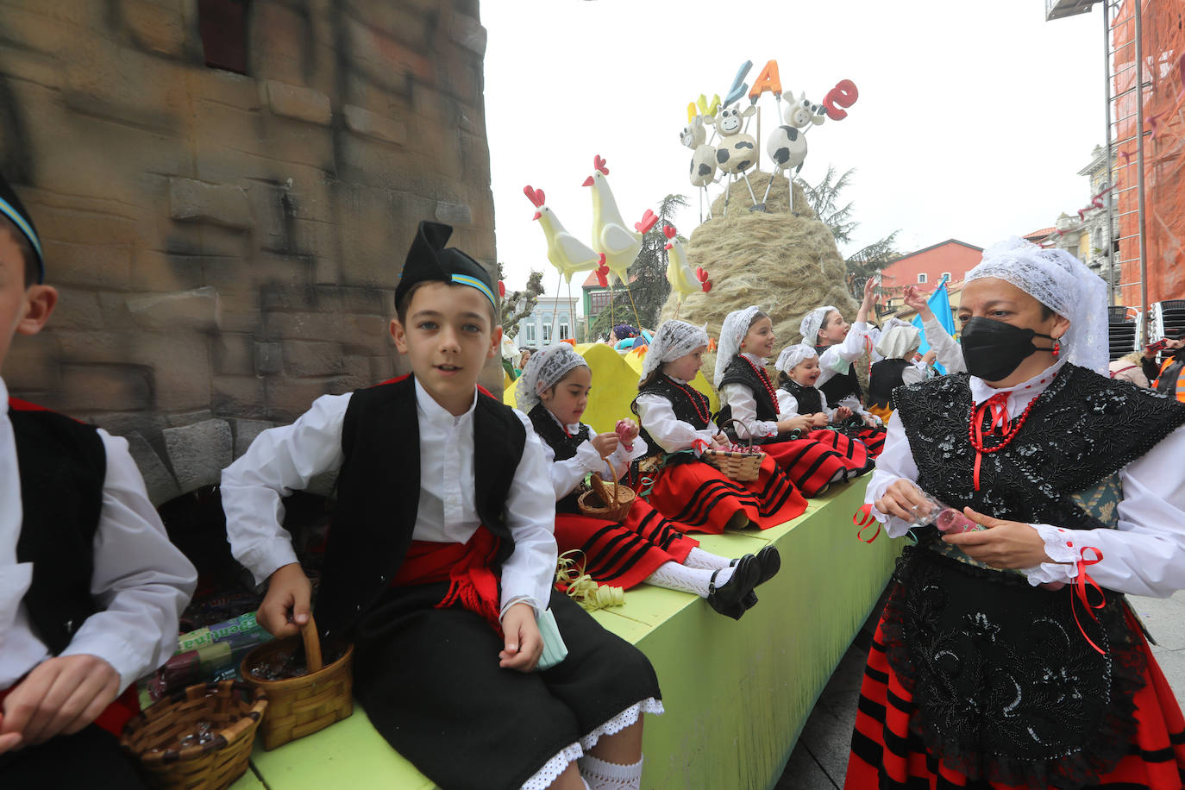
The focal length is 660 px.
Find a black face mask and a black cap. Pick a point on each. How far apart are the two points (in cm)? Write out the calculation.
Black face mask: at (997, 347), depth ≈ 106.0 cm
Black cap: at (441, 263), depth ≈ 109.3 cm
Offset in the image plane ≈ 91.8 cm
Depth offset = 109.3 − 106.0 = 3.3 cm
Total distance = √(offset in the image plane² + depth offset²) = √(91.8² + 3.3²) = 91.9 cm
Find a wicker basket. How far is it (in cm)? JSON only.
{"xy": [303, 691], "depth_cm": 95.0}
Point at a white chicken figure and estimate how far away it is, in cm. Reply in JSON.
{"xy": [614, 225], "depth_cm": 408.0}
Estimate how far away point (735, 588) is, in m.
1.328
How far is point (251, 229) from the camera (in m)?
1.315
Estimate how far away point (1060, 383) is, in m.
1.050
